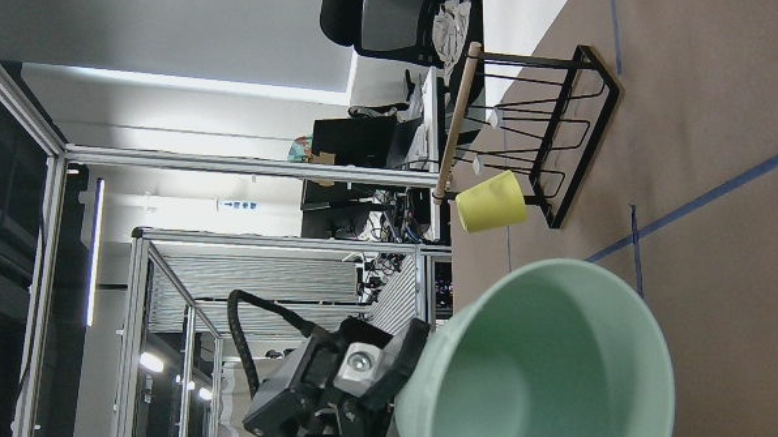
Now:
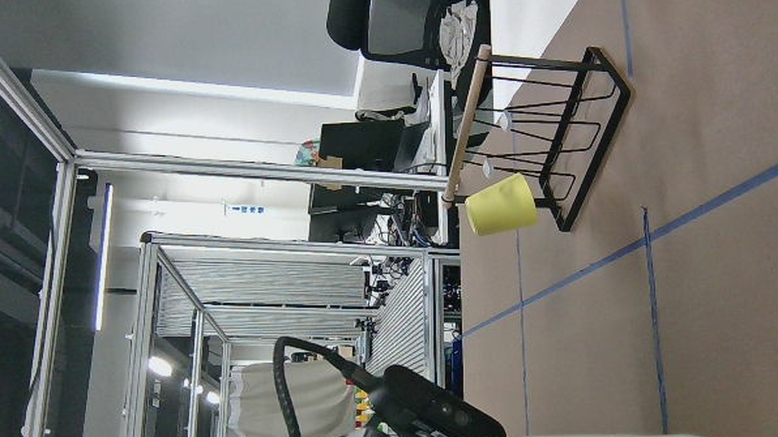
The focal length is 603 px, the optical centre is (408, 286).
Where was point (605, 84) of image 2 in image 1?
[594, 82]
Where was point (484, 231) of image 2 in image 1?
[474, 228]
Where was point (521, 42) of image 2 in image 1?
[513, 39]
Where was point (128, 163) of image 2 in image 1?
[118, 158]
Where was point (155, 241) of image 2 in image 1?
[146, 237]
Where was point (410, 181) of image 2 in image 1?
[402, 178]
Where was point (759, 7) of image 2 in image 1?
[745, 7]
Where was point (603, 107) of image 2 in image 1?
[593, 105]
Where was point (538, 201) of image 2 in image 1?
[528, 198]
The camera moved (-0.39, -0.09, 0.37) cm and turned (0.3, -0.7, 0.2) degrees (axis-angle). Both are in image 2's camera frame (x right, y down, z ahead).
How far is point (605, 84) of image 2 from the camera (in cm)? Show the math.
In image 1: (594, 82)
Lens distortion: small
Without the rotation = (594, 82) rotated by (-0.3, 0.7, -0.2) degrees = (601, 84)
Parallax in x = 601 - 605 = -4 px, too small to triangulate
Estimated depth ≈ 79.6 cm
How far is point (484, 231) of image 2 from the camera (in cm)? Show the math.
In image 1: (474, 228)
Lens distortion: small
Without the rotation = (474, 228) rotated by (-0.3, 0.7, -0.2) degrees = (481, 231)
Parallax in x = 481 - 484 = -3 px, too small to triangulate
Estimated depth ≈ 84.4 cm
